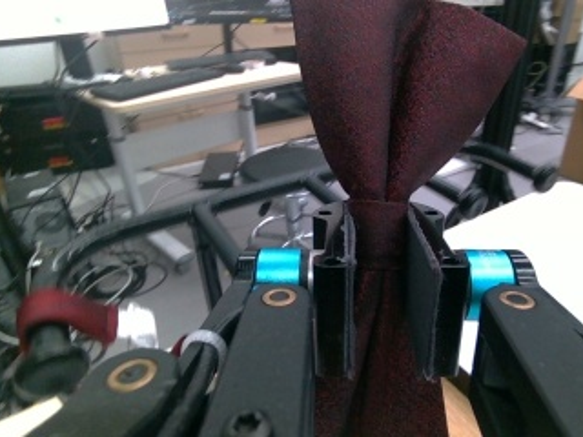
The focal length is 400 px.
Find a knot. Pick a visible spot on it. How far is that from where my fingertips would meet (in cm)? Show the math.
Where the fingertips would meet: pixel (371, 244), depth ~ 11.4 cm
Knot: pixel (378, 215), depth ~ 8.9 cm
Ahead = object depth - fingertip depth = 8.9 - 11.4 = -2.5 cm
Right of the fingertips ~ 0.0 cm
Down from the fingertips ~ -0.8 cm
Total distance = sqrt(ahead**2 + right**2 + down**2) = sqrt((-2.5)**2 + 0.0**2 + (-0.8)**2) = 2.6 cm
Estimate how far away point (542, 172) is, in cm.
17.0
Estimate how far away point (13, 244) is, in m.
1.164
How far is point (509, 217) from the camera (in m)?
0.524
